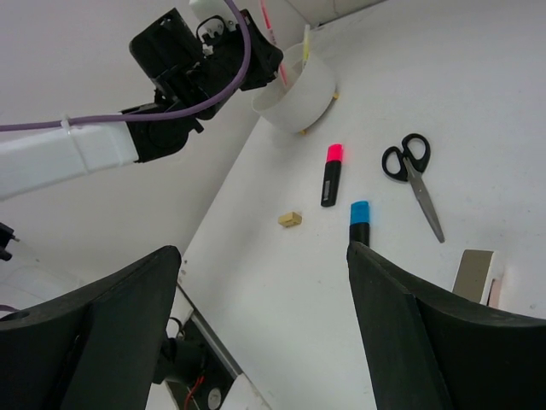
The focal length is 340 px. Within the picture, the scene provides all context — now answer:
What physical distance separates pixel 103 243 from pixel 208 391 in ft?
1.352

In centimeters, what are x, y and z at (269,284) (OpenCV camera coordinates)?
(-0.8, 11.9, 52.4)

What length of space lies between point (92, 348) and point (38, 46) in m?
0.750

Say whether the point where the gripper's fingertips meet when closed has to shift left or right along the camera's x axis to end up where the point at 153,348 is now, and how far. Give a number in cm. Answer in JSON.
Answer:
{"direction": "left", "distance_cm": 3.7}

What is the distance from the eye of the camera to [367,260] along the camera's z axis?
0.388ft

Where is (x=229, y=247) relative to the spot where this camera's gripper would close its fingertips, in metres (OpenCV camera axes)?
(-0.082, 0.058, 0.508)

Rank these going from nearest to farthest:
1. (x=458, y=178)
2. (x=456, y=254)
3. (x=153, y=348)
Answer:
(x=153, y=348) < (x=456, y=254) < (x=458, y=178)

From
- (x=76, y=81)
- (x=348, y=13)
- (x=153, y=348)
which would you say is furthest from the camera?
(x=348, y=13)

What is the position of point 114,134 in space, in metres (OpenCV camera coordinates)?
(-0.176, -0.080, 0.369)

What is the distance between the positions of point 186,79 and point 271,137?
0.357 meters

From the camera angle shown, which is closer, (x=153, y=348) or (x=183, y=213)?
(x=153, y=348)

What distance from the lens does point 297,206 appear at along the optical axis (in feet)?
1.842

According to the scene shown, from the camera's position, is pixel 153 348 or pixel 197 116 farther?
pixel 197 116

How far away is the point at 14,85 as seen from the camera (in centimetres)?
61.5

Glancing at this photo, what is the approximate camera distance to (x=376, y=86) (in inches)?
21.57

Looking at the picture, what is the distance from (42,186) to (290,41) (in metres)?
0.708

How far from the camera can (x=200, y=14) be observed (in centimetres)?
42.8

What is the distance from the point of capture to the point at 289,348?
43.6 centimetres

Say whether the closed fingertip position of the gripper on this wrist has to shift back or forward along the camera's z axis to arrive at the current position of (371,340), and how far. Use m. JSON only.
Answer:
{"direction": "back", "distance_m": 0.036}

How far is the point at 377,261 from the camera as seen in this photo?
0.377 feet

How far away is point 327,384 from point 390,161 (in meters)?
0.289

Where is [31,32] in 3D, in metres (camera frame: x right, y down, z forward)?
(-0.447, -0.320, 0.613)

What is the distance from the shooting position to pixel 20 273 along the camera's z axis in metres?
0.383

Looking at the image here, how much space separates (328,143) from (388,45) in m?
0.199

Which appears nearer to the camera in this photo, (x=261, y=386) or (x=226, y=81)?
(x=226, y=81)

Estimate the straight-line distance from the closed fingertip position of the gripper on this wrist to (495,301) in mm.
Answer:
250

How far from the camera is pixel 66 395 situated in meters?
0.070
